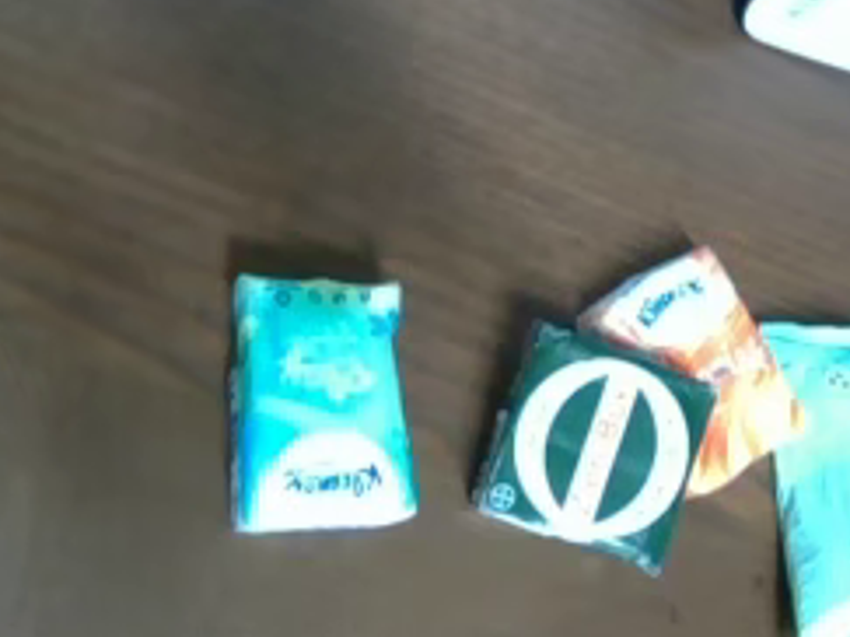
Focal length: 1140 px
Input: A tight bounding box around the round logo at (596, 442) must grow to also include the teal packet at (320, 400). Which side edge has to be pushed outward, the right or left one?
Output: left
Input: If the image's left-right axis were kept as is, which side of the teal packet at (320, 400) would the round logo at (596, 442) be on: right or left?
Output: right
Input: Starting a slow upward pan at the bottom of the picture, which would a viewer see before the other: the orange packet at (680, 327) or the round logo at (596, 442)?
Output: the round logo
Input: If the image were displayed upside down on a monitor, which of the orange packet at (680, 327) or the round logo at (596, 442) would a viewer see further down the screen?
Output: the orange packet
